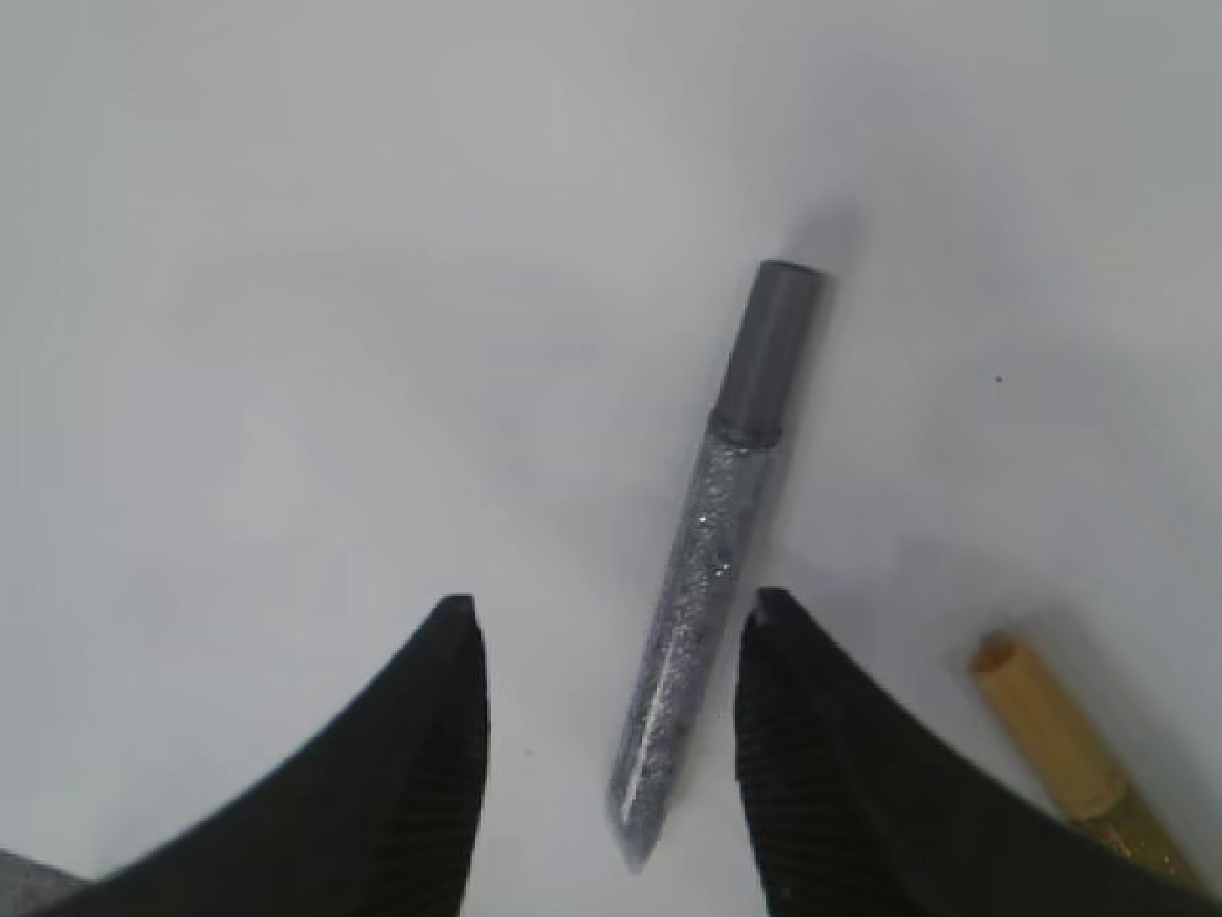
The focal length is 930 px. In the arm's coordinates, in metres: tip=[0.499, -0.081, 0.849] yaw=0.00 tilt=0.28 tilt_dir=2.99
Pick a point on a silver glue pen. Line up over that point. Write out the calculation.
Silver glue pen: at (739, 444)
Going straight down, the gripper lands at: (687, 439)
Gap right in the image: about 0.011 m
Gap up in the image: about 0.005 m
Image right, in the arm's axes = (cos(yaw), sin(yaw)) = (cos(0.00), sin(0.00)) = (1.000, 0.000)
Image up, in the arm's axes = (-sin(yaw), cos(yaw)) = (0.000, 1.000)
Move = gap right * image right + gap up * image up = 0.011 * (1.000, 0.000) + 0.005 * (0.000, 1.000) = (0.011, 0.005) m
Target = tip + move = (0.499, -0.081) + (0.011, 0.005) = (0.510, -0.076) m
Distance to move = sqrt(0.011^2 + 0.005^2) = 0.012 m
Lined up before moving (within 0.02 m)? 0.012 < 0.02, so yes
